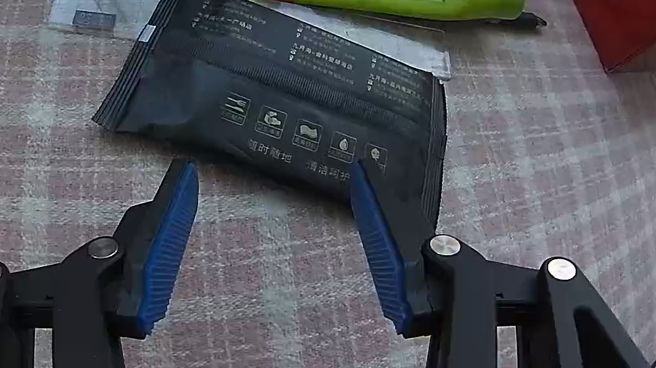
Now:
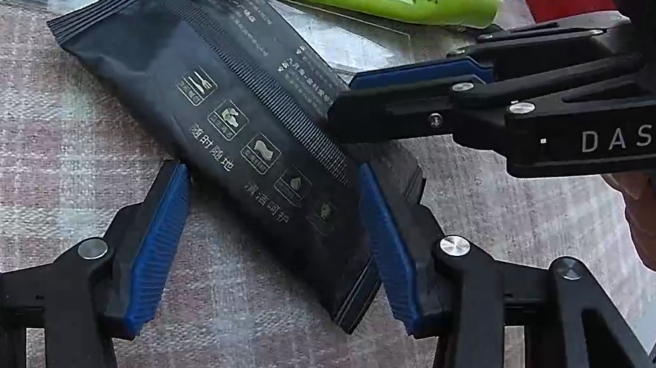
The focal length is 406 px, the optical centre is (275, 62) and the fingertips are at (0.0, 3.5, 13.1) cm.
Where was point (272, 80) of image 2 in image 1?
[311, 83]
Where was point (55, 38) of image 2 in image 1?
[122, 59]
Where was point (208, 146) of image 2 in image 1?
[253, 144]
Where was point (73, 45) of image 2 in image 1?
[135, 66]
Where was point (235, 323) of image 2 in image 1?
[282, 295]
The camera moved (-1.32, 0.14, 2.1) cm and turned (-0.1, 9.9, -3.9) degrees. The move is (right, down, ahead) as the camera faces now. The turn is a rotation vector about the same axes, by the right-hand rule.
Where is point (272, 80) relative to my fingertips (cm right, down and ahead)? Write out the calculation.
Match in image 1: (311, 83)
Lens distortion: small
With the camera's turn undone = (311, 83) rotated by (0.1, -9.9, 3.9) degrees = (239, 82)
Parallax in x = 239 - 272 = -33 px
Pixels from centre = 239 - 275 = -36 px
Depth = (focal length · move right - pixels from centre · move ahead) / parallax = (406 · (-1.32) - (-36) · 2.1) / (-33) = (-535.92 - (-75.6)) / (-33) = -460.32 / (-33) = 13.9 cm
Right of the camera = (x - centre x) · depth / focal length = (272 - 275) · 13.9 / 406 = -0.1 cm
Down from the camera = (y - centre y) · depth / focal length = (80 - 62) · 13.9 / 406 = 0.6 cm
Offset = (right, down, depth) - fingertips = (-0.1, 0.6, 13.9) - (0.0, 3.5, 13.1) = (-0.1, -2.9, 0.8) cm
Between the fingers? no
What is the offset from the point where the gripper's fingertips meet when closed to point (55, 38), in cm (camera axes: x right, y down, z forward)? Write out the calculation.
Match in image 1: (122, 59)
Lens distortion: too large to triangulate
Depth by eye ≈ 11.9 cm
Right of the camera ≈ -7.2 cm
Down from the camera ≈ -0.8 cm
Offset = (right, down, depth) - fingertips = (-7.2, -0.8, 11.9) - (0.0, 3.5, 13.1) = (-7.2, -4.3, -1.2) cm
Between the fingers? no
